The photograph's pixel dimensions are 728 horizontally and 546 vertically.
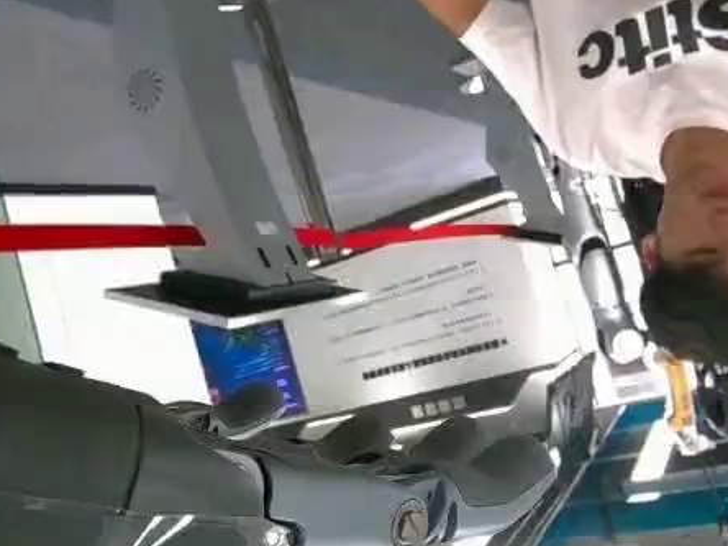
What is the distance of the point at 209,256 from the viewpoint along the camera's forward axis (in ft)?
4.724

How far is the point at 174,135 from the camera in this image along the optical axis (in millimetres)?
1460

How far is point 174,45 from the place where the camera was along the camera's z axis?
57.05 inches

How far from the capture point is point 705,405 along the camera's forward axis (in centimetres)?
199.8

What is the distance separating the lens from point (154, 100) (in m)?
1.480

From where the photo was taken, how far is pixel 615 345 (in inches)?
75.06

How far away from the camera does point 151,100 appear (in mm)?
1484

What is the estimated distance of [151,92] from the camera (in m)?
1.481
